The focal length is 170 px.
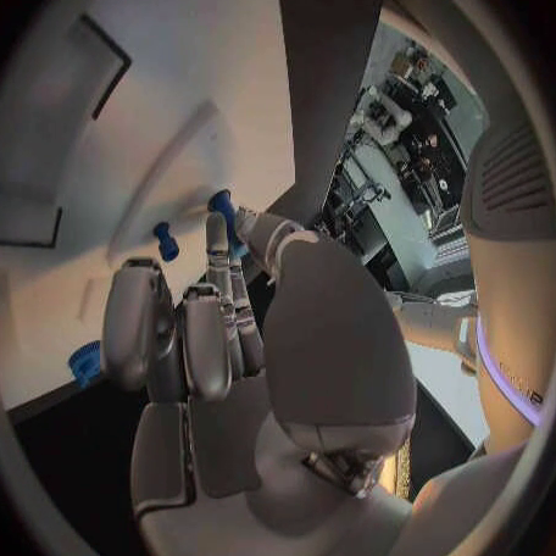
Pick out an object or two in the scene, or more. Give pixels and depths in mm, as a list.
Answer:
- blue peg (167,242): 94 mm

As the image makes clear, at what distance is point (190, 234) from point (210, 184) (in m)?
0.05

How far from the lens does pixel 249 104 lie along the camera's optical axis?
7.7 cm

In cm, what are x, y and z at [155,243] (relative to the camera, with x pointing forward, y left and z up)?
(10.3, 9.3, 2.1)

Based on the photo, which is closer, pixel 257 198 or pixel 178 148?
pixel 178 148

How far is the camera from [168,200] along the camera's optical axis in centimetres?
8.6

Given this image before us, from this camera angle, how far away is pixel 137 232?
8.2cm

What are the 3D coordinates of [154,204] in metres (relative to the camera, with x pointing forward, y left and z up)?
(0.079, 0.075, 0.036)

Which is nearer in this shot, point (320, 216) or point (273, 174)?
point (273, 174)

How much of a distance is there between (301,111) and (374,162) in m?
3.04

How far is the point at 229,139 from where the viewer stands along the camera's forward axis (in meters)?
0.09

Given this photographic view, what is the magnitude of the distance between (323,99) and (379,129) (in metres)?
2.35

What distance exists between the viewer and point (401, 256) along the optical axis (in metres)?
2.48

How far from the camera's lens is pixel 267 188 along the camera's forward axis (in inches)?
7.06

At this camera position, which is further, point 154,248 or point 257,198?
point 257,198

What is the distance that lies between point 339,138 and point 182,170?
21.8 centimetres

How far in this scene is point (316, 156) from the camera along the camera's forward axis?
19.8cm

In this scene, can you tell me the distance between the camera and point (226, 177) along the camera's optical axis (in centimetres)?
11.4
